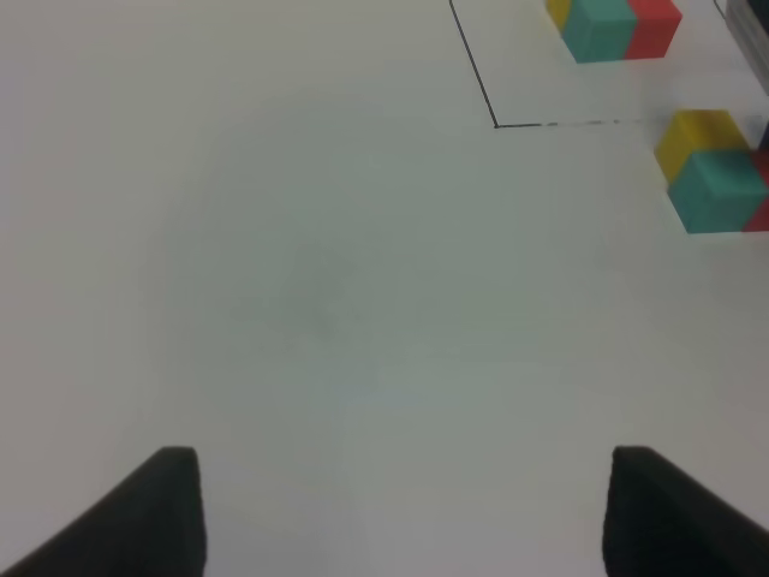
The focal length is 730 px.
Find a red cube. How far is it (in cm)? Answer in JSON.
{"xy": [650, 33], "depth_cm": 57.3}
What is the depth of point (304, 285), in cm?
42.7
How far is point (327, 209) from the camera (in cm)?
46.5
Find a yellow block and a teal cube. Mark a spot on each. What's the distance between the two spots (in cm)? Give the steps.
Yellow block: at (695, 131), depth: about 48.8 cm
Teal cube: at (719, 189), depth: about 45.8 cm
Gap in the image plane: about 4.2 cm
Depth gap = 48.8 - 45.8 = 3.0 cm
Distance = sqrt(gap in the image plane^2 + depth gap^2) = sqrt(4.2^2 + 3.0^2) = 5.2 cm
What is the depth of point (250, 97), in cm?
52.3
